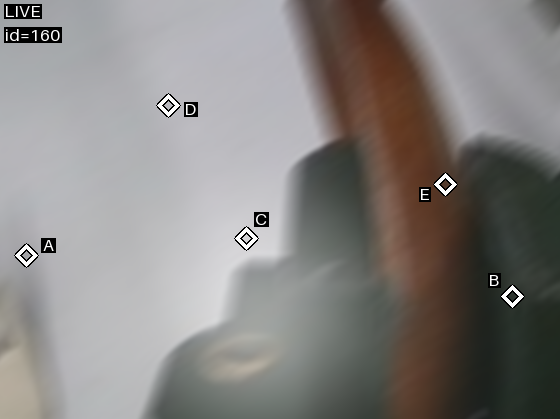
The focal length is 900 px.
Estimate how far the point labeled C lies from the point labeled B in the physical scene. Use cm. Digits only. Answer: 14.8
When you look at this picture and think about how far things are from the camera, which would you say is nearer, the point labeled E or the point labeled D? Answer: point labeled E
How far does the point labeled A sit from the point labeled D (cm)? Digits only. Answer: 5.4
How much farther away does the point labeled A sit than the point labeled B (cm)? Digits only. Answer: 15.3
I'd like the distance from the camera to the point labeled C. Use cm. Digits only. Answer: 22.0
